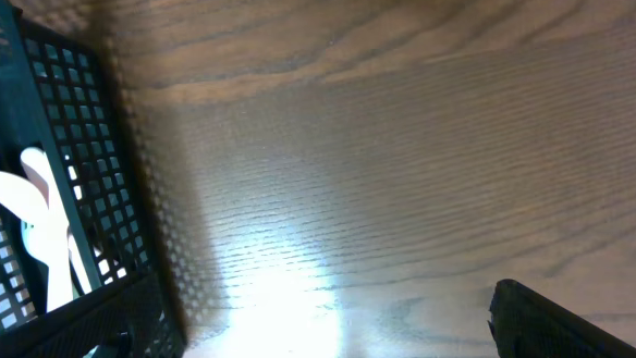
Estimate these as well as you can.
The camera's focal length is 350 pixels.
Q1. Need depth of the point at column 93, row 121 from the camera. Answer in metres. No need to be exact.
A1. 0.24 m

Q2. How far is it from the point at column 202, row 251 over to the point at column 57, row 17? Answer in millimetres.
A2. 208 mm

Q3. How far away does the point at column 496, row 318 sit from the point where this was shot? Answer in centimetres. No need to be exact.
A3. 9 cm

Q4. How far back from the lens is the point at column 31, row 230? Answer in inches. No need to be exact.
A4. 11 in

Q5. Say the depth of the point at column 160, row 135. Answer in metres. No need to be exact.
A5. 0.27 m

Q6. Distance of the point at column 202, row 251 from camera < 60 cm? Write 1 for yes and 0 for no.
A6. 1

